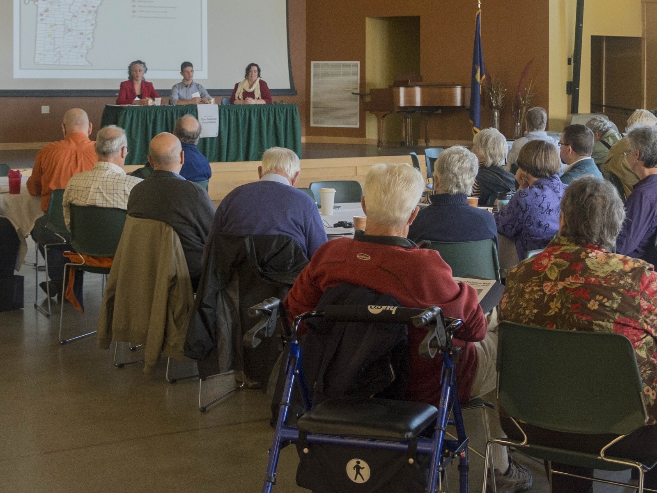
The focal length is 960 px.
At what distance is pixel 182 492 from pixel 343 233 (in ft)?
5.74

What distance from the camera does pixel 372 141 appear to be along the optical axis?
15.7m

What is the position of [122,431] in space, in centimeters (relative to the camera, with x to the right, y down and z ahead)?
(-83, 75, 396)

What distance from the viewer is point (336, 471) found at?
2491 mm

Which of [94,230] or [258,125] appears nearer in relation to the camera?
[94,230]

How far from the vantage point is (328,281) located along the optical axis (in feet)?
8.97

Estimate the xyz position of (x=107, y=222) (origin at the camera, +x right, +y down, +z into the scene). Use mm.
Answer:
(-1160, -129, 5145)

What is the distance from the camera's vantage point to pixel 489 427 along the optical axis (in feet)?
10.9

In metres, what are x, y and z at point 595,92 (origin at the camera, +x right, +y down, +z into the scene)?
(4.40, -2.54, 15.52)

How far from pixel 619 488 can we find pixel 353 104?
13123 millimetres

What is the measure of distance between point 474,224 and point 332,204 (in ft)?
5.11

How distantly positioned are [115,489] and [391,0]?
13.0 metres

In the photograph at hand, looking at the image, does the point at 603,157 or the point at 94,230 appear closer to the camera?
the point at 94,230

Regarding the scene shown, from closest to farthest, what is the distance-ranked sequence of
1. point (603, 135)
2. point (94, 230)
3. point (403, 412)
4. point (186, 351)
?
point (403, 412)
point (186, 351)
point (94, 230)
point (603, 135)

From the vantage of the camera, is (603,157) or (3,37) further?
(3,37)

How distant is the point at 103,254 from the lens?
5178mm

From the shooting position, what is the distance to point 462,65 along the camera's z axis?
14729 mm

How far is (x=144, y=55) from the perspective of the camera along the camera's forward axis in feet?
47.3

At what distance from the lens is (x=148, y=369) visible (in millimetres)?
4488

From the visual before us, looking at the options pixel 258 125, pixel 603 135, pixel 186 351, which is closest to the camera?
pixel 186 351

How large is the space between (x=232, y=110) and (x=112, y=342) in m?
6.99

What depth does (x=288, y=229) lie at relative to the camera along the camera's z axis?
3979 millimetres

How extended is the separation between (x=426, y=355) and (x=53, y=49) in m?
12.9
